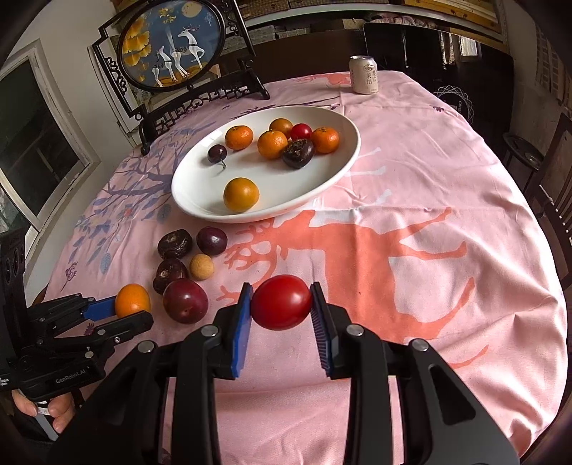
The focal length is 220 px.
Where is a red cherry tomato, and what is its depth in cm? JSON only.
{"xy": [281, 302], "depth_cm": 10.5}
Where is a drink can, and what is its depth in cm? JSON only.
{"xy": [364, 75], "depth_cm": 36.2}
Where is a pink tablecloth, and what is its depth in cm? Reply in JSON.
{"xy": [429, 222], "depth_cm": 17.5}
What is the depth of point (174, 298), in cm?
15.7
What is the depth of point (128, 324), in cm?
12.8
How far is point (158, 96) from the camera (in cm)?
114.1
